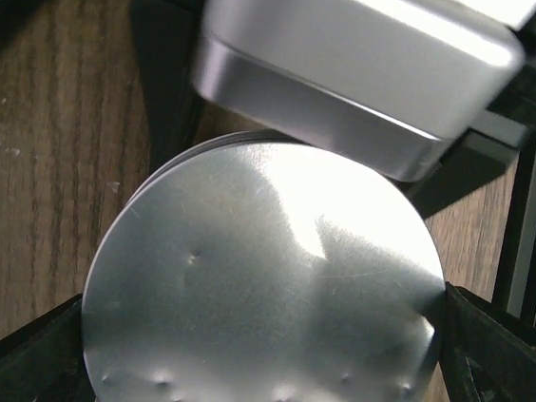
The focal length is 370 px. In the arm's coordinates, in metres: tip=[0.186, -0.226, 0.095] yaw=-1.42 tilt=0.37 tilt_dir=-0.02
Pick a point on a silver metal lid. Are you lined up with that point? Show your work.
Silver metal lid: at (269, 271)
Spot straight below the gripper: (270, 312)
Offset right in the picture ~ -0.001 m
Offset up in the picture ~ 0.015 m
Picture right, in the arm's axes = (cos(yaw), sin(yaw)) = (cos(-1.42), sin(-1.42)) = (0.150, -0.989)
Picture up, in the arm's axes = (-sin(yaw), cos(yaw)) = (0.989, 0.150)
Move = offset right * picture right + offset up * picture up = -0.001 * (0.150, -0.989) + 0.015 * (0.989, 0.150) = (0.015, 0.003) m
Target = tip + move = (0.186, -0.226) + (0.015, 0.003) = (0.201, -0.223) m
Length of the move = sqrt(0.015**2 + 0.003**2) = 0.015 m
Lined up (within 0.02 m)? 0.015 < 0.02, so yes
